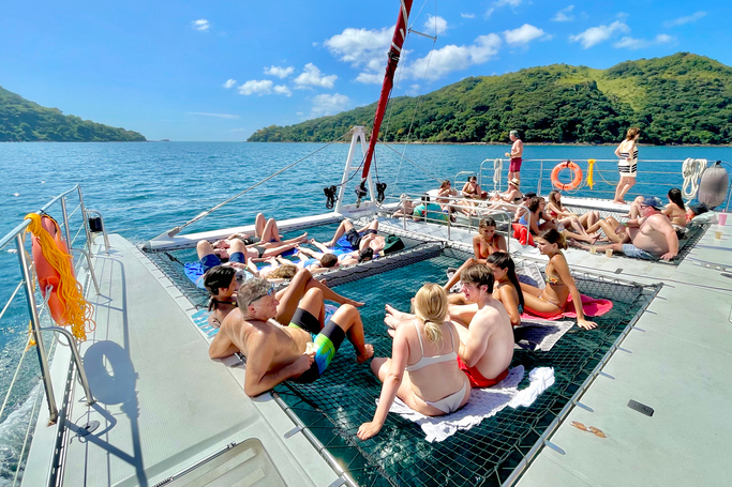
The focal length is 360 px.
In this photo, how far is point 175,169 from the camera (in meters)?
40.6

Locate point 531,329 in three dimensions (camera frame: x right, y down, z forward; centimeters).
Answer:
(182, 94, 384)

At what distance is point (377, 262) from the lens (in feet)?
19.9

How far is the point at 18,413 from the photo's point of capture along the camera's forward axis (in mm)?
3124

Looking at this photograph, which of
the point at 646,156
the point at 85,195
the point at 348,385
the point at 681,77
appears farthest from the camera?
the point at 681,77

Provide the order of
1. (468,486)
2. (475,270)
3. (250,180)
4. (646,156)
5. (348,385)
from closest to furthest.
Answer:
(468,486) → (475,270) → (348,385) → (250,180) → (646,156)

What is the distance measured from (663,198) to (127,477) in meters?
24.0

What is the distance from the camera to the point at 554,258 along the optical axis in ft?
12.3

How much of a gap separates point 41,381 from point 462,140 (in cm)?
7398

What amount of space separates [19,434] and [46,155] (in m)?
86.2

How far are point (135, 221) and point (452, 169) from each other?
1034 inches

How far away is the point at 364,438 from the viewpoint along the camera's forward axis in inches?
86.1

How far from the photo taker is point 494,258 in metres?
3.40

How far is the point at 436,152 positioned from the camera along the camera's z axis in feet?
199

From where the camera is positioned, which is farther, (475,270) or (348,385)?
(348,385)

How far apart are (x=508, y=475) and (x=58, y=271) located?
141 inches

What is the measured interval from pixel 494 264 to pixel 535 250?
136 inches

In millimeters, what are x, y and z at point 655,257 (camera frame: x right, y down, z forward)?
(4530, 220, 5419)

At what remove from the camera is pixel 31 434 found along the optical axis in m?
2.47

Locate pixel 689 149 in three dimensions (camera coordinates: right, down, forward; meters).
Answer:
(45.51, -13.23, 48.68)

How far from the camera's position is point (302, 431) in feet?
7.30

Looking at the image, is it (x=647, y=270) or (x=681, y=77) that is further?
(x=681, y=77)

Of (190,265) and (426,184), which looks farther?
(426,184)
